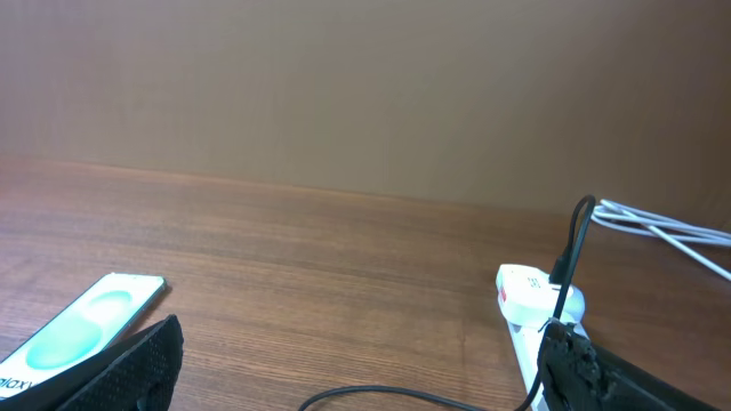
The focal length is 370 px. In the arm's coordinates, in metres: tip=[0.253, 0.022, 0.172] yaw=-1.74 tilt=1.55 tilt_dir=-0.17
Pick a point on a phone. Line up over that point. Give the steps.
Phone: pixel (85, 329)
Where the gripper would land: below the picture
Gap right in the picture ≈ -0.231 m
Gap up in the picture ≈ 0.168 m
Picture right, in the arm's axes = (cos(yaw), sin(yaw)) = (cos(-1.74), sin(-1.74)) = (-0.168, -0.986)
Picture up, in the arm's axes = (-sin(yaw), cos(yaw)) = (0.986, -0.168)
Move = gap right × picture right + gap up × picture up = -0.231 × (-0.168, -0.986) + 0.168 × (0.986, -0.168) = (0.204, 0.200) m
Target = tip + move = (0.253, 0.022) + (0.204, 0.200) = (0.457, 0.222) m
Distance to move = √(0.204² + 0.200²) = 0.286 m
Lined up before moving (within 0.02 m)? 0.286 ≥ 0.02, so no
